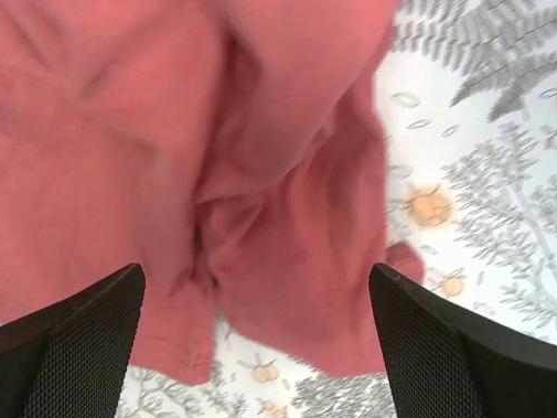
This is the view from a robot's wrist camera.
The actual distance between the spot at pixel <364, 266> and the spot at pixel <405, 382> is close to 0.099 m.
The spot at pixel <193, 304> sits 0.234 m from the camera.
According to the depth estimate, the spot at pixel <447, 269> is 0.229 m from the camera.
